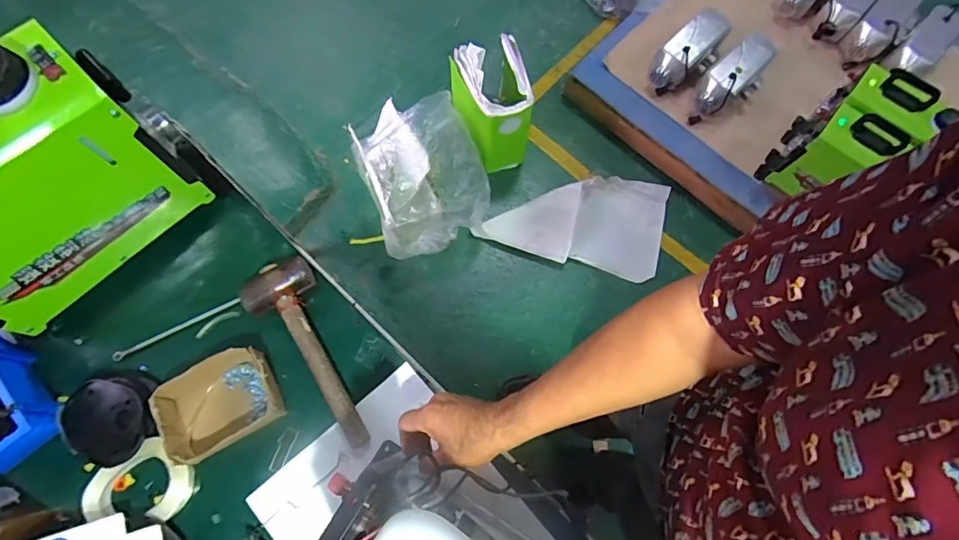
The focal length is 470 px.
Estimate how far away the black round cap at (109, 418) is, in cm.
62.4
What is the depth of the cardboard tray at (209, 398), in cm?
63.2
